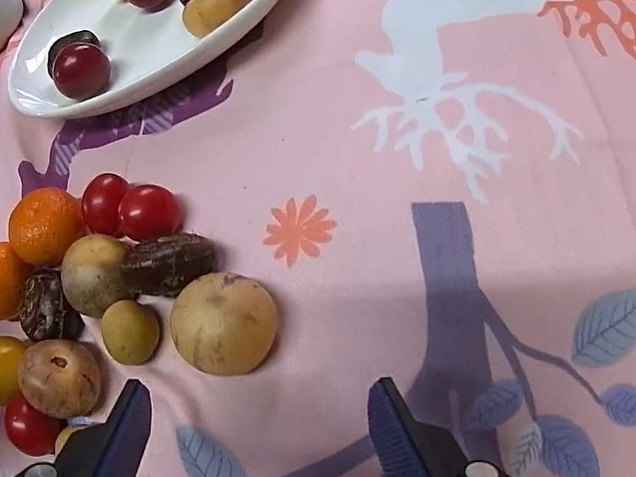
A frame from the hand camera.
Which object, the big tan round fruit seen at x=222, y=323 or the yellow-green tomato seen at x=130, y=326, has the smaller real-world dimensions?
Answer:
The yellow-green tomato.
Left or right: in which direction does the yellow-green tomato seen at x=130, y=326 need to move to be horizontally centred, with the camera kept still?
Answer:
Right.
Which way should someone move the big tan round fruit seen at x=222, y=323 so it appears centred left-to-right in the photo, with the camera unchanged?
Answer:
Right.
